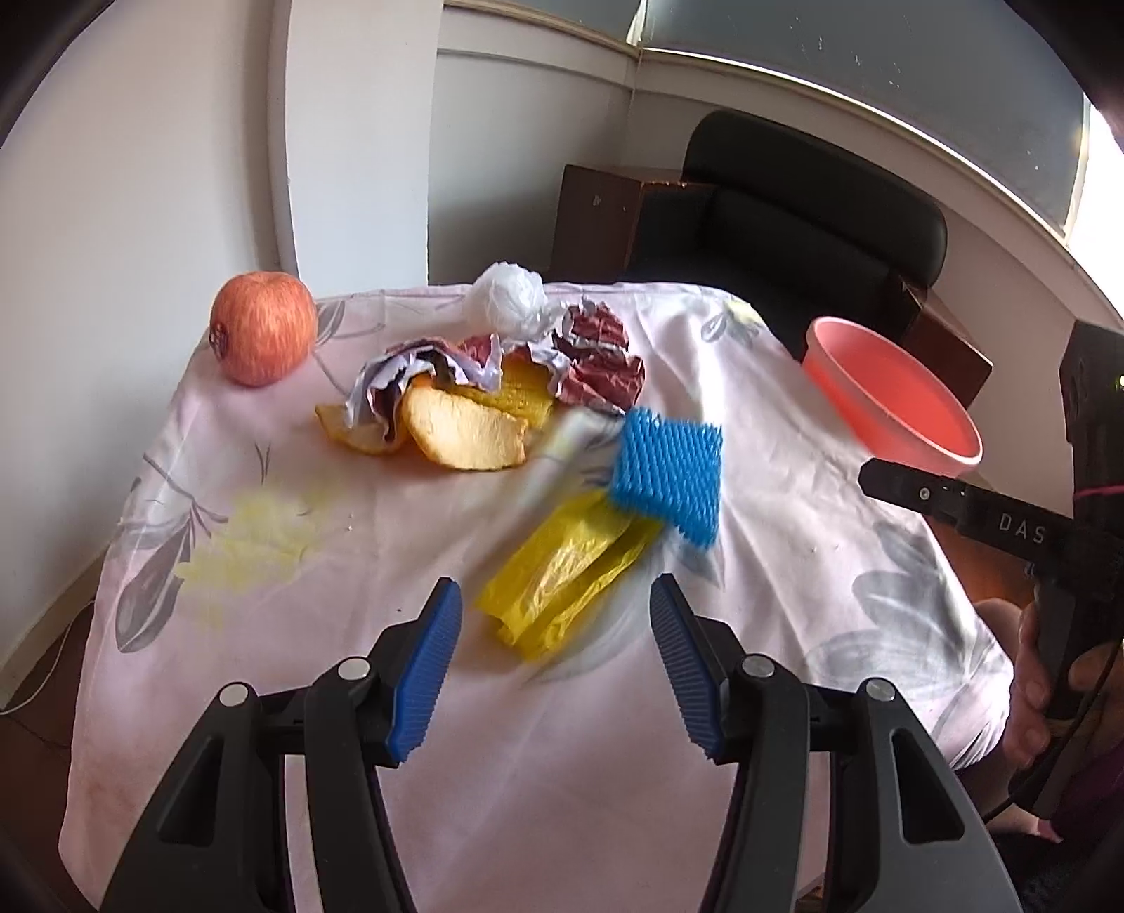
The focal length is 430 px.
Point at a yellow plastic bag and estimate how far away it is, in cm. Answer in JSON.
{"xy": [583, 546], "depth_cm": 17.1}
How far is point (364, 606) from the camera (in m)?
0.161
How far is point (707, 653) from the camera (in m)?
0.080
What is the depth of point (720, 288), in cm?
82.0
